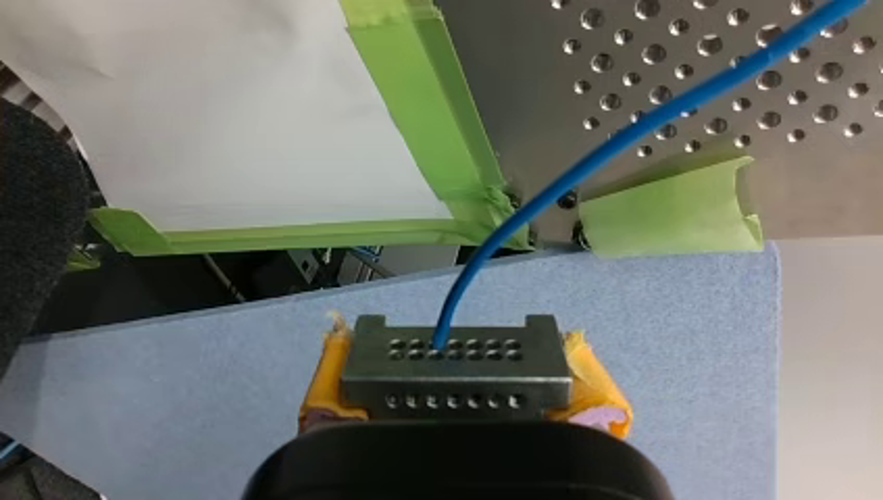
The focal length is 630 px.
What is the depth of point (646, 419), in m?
0.456
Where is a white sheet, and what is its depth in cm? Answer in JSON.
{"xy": [213, 94], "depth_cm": 33.5}
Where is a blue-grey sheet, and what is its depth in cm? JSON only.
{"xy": [155, 401], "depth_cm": 49.8}
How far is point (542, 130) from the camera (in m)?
0.291
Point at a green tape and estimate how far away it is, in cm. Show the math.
Pixel: (673, 215)
Endpoints: (584, 231), (741, 206)
Size in pixels = √((741 - 584)² + (231 - 206)²) = 159 px
Physical size ≈ 7.6 cm
Distance = focal length · physical size / size in pixels = 630 · 7.6 / 159 = 30.1 cm
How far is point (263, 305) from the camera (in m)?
0.413
